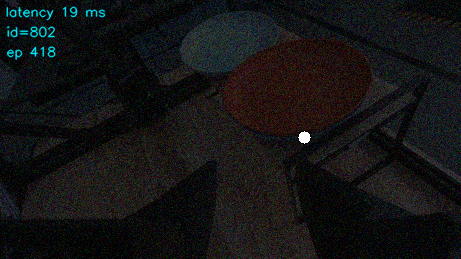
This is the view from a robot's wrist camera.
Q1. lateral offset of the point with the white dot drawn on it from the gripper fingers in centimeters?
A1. Right 6.7 centimeters

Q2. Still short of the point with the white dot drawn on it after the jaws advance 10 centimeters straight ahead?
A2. Yes

